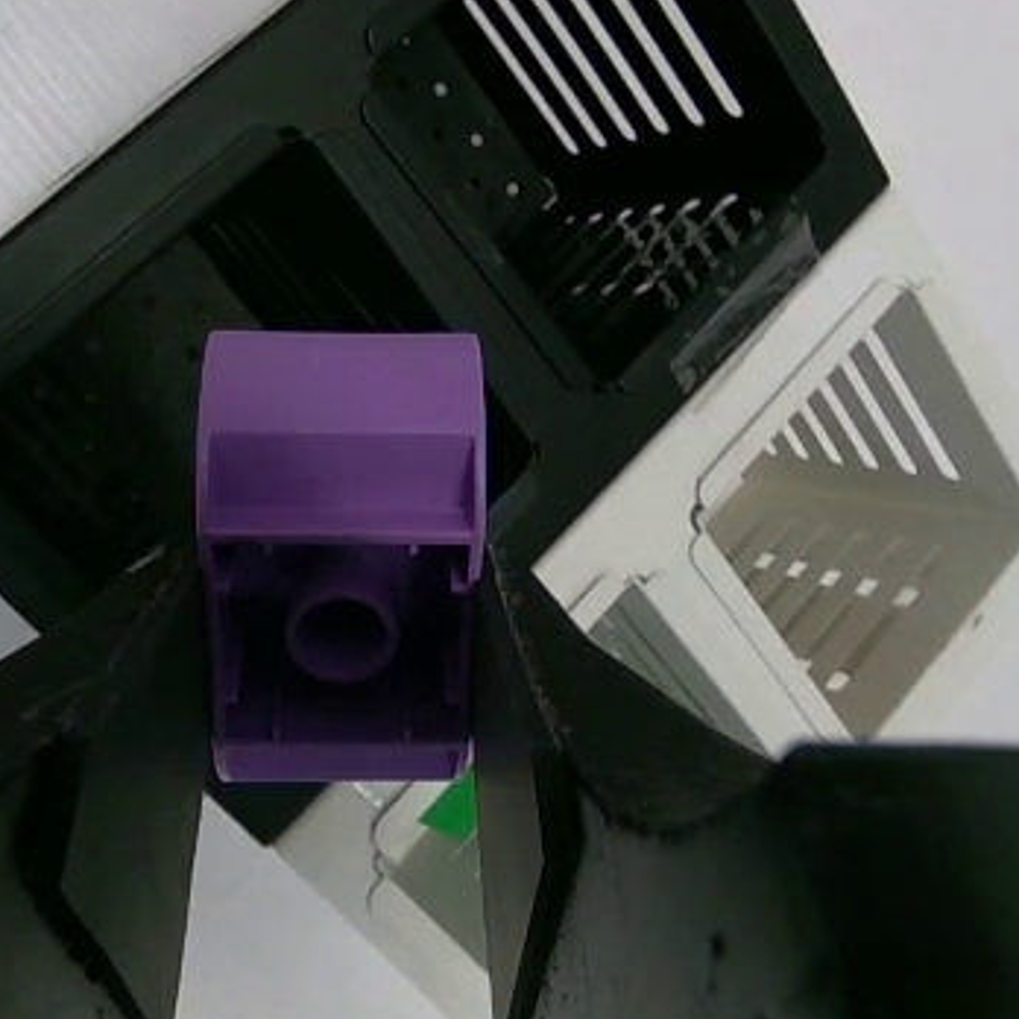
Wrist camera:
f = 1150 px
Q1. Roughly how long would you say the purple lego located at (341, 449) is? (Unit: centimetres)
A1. At full length, the purple lego located at (341, 449) measures close to 5.7 cm.

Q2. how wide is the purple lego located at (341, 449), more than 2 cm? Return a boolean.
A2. true

